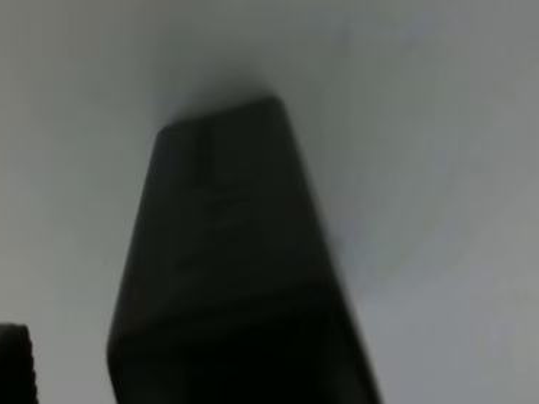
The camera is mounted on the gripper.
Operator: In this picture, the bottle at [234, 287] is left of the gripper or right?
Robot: Left
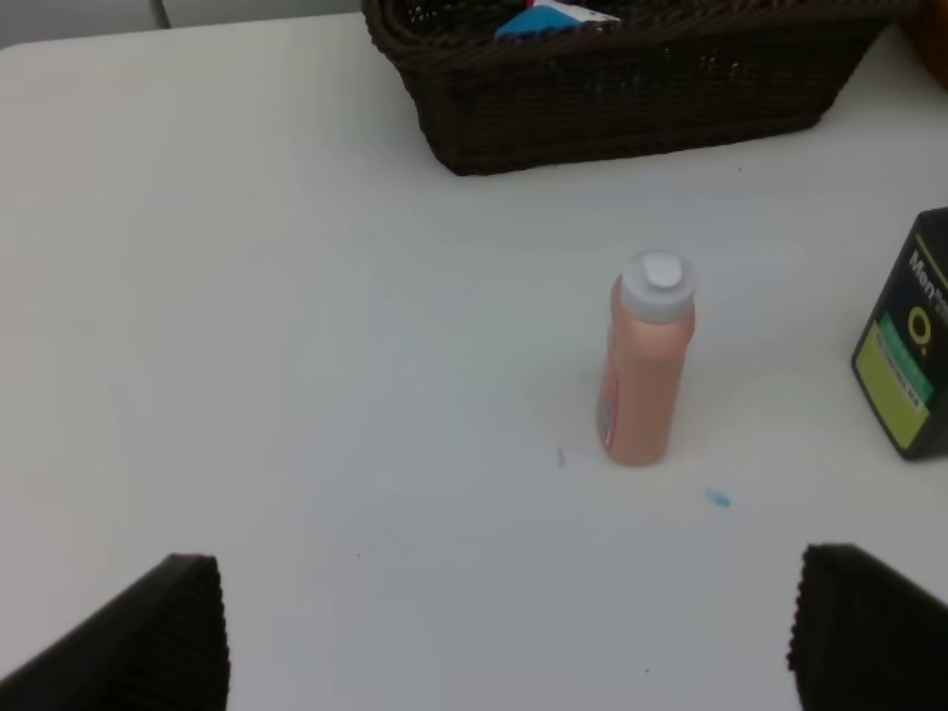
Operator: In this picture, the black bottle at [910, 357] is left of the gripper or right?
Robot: Right
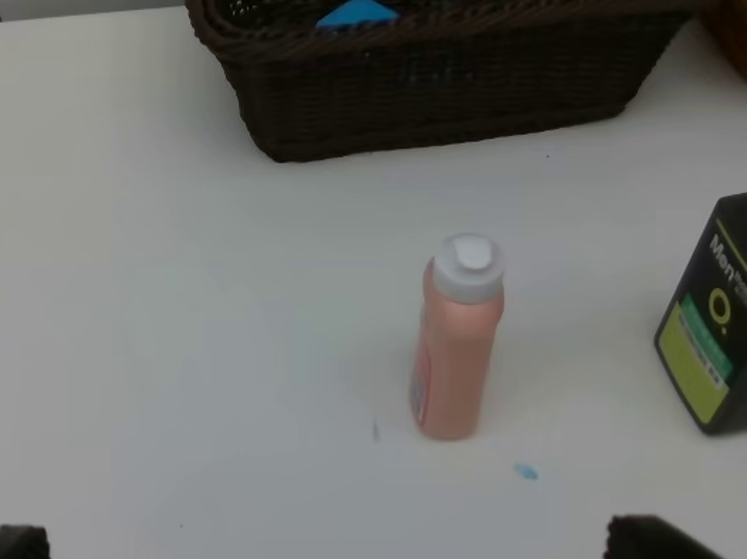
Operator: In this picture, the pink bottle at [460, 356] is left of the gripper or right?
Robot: Right
